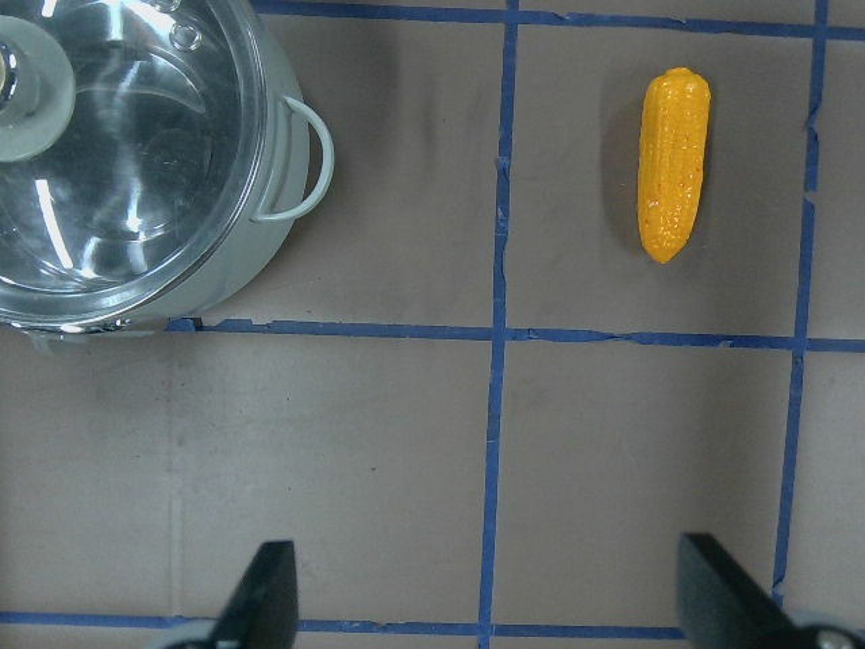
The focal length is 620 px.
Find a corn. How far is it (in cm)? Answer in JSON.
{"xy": [677, 95], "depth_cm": 43.5}
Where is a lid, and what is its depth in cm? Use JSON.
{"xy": [133, 108], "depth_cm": 38.8}
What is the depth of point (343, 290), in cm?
47.9
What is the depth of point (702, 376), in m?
0.490
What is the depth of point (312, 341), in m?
0.481
